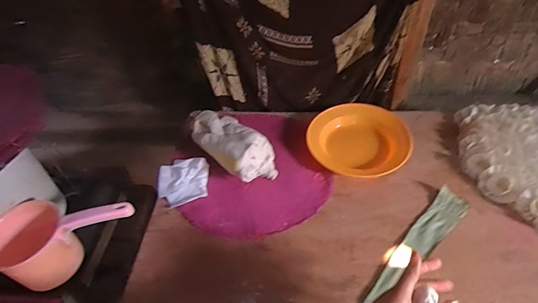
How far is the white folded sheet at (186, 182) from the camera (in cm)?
74.4
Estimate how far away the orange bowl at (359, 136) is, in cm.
81.9
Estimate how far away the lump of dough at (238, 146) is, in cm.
77.4
